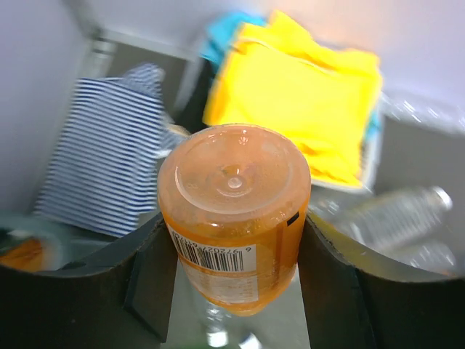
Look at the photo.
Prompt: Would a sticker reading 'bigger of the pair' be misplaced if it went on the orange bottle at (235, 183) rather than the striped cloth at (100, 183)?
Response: yes

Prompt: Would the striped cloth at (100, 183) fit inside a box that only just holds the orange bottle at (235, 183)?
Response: no

